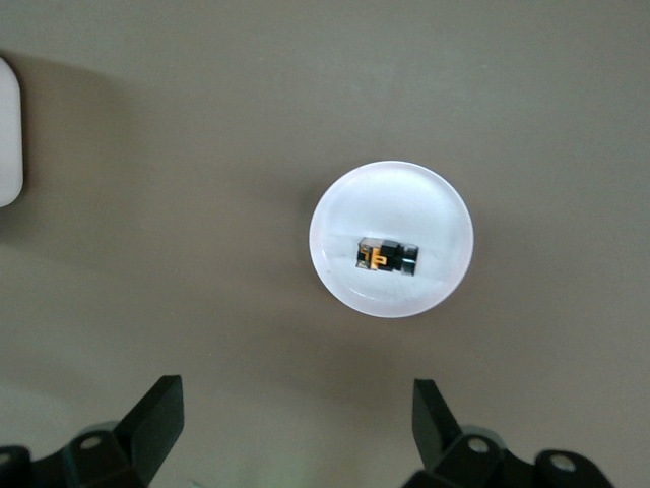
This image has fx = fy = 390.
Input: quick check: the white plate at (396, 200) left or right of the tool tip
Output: right
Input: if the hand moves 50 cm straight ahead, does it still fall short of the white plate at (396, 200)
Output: No.
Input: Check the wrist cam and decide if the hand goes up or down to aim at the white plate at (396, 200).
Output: up
